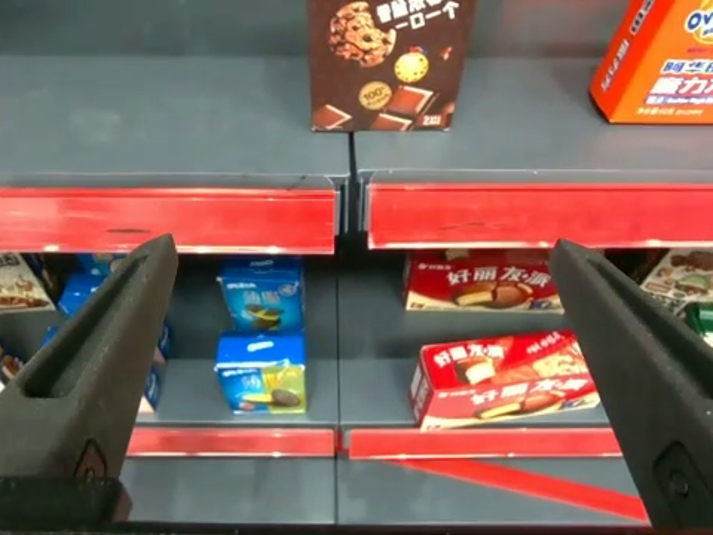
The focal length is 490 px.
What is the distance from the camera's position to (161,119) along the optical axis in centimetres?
30.4

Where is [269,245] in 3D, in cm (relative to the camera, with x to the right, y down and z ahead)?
(-5.0, -1.2, 27.6)

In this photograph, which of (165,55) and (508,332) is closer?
(165,55)

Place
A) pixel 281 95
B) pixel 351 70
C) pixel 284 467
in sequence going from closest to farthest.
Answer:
pixel 351 70 < pixel 281 95 < pixel 284 467

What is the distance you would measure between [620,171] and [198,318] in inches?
22.17

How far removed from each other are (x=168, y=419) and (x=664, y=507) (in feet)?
1.900

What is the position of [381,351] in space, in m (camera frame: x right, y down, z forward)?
(0.032, 0.114, 0.660)

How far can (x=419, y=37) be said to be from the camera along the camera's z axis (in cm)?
25.0

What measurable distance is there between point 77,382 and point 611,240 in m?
0.292

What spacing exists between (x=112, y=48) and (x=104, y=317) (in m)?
0.353

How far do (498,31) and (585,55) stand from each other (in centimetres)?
6.7

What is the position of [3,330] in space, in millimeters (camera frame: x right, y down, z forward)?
(-473, 85, 622)

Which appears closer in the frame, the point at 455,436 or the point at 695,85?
the point at 695,85

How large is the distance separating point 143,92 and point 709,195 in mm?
357

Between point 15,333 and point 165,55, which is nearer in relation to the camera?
point 165,55

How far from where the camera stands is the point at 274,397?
0.557 m

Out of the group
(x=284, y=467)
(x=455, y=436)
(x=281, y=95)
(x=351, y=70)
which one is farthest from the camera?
(x=284, y=467)

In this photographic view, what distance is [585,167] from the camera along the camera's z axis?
0.282m

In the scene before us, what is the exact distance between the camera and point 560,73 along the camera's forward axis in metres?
0.348

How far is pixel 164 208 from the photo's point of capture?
264 mm

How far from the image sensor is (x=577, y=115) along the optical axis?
0.316 meters

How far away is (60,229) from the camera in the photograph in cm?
27.0

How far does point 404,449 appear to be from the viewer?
1.987 ft
